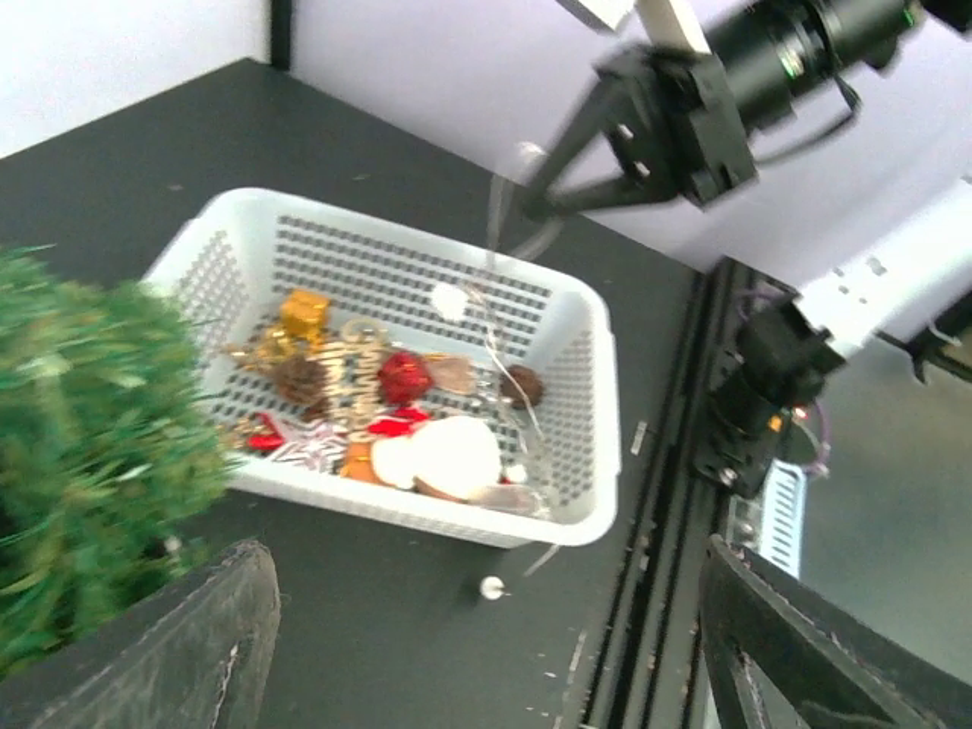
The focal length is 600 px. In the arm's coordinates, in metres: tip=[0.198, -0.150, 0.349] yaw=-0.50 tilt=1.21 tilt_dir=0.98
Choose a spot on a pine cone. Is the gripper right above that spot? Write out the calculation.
Pine cone: at (298, 375)
Where the gripper would land: below the picture
Gap right in the picture ≈ -0.091 m
Gap up in the picture ≈ 0.279 m
Picture right, in the arm's axes = (cos(yaw), sin(yaw)) = (cos(-0.50), sin(-0.50)) = (0.878, -0.479)
Picture up, in the arm's axes = (-sin(yaw), cos(yaw)) = (0.479, 0.878)
Move = gap right × picture right + gap up × picture up = -0.091 × (0.878, -0.479) + 0.279 × (0.479, 0.878) = (0.054, 0.289) m
New position = tip + move = (0.198, -0.150) + (0.054, 0.289) = (0.252, 0.139) m
Length of the move = √(0.054² + 0.289²) = 0.294 m
Lined up (within 0.02 m)? 0.294 ≥ 0.02, so no
